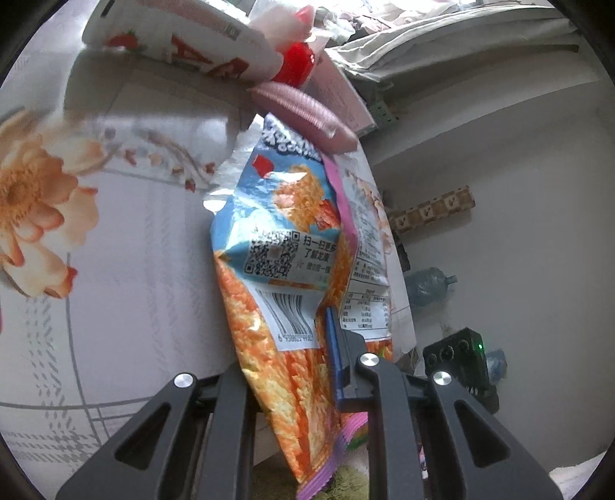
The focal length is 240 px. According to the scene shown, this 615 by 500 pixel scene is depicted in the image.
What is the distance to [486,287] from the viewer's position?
4.654ft

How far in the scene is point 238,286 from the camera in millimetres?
95

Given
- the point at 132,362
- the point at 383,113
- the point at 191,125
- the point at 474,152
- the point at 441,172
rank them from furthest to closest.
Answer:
the point at 441,172
the point at 474,152
the point at 383,113
the point at 191,125
the point at 132,362

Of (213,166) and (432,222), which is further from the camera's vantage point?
(432,222)

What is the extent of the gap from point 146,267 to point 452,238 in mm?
1856

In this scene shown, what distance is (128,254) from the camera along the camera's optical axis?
0.093 meters

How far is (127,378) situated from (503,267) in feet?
6.528

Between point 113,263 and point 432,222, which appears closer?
point 113,263

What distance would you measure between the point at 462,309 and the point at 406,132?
53.18 inches

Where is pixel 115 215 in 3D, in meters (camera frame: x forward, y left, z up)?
(0.091, 0.099, 0.023)

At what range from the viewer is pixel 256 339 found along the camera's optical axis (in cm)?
8.7

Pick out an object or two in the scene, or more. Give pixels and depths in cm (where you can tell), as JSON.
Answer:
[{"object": "floral tablecloth", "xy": [115, 250], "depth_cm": 8.8}, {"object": "red-capped bottle", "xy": [296, 65]}]

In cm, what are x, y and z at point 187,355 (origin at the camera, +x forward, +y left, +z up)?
(10.3, 6.2, -4.9)

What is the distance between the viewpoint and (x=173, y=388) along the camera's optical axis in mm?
67

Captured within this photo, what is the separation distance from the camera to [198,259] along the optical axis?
0.125m

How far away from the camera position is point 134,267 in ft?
0.309

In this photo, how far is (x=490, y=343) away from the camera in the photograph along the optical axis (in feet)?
4.622

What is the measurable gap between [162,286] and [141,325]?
23 mm
